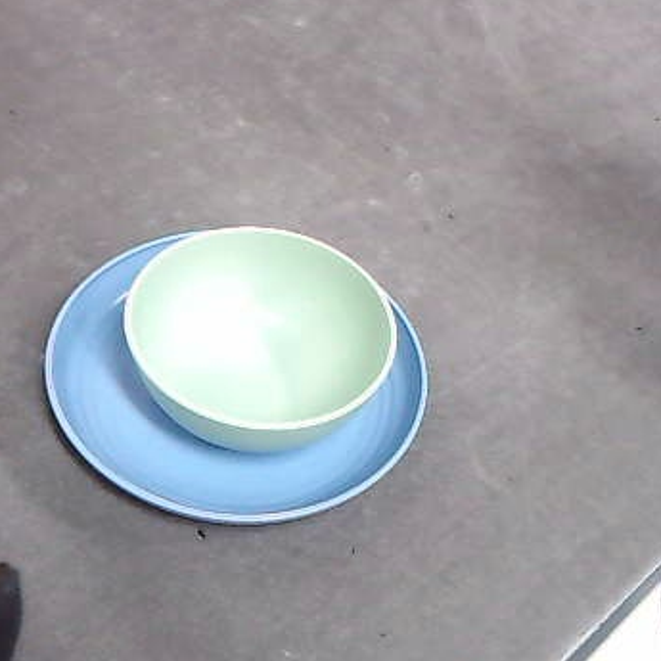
After the wrist spins the camera 360 degrees about its viewing axis, where does the blue plate at pixel column 112, row 420 appear, left or right?
Answer: left
If I add a logo on one half, which half keeps it off the part of the blue plate at pixel column 112, row 420, left or right?
Answer: right
